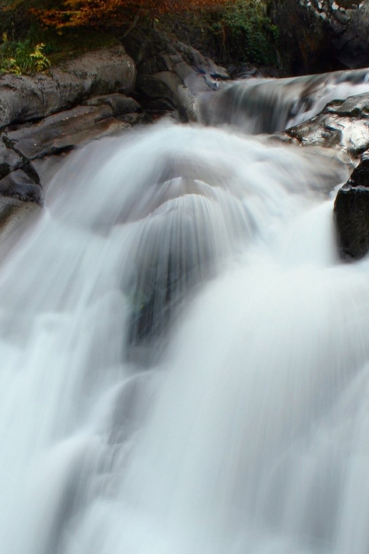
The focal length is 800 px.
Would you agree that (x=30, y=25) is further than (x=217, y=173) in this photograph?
Yes

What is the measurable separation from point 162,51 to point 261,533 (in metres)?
8.71

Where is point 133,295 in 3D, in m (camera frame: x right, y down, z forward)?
(-0.48, 0.18, 7.34)

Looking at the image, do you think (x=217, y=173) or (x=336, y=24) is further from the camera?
(x=336, y=24)

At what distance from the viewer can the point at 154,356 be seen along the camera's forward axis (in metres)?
6.92

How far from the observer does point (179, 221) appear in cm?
760

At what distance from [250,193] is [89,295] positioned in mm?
2013

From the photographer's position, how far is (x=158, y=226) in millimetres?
7659

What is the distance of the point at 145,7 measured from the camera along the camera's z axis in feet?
37.4

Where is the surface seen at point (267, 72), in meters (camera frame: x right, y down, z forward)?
(1.39, -3.50, 14.97)

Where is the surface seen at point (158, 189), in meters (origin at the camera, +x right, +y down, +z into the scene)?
(-0.28, -0.86, 8.36)

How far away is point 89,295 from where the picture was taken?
757 centimetres

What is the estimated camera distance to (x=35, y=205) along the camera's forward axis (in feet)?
28.2

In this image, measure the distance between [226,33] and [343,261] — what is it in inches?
351

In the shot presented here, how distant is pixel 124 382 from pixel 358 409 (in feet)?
6.91

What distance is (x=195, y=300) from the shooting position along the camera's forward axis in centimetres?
712

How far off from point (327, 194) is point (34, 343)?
349 cm

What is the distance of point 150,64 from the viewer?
1207 cm

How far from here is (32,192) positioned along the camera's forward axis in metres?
8.73

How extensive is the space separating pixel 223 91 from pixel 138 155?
348cm
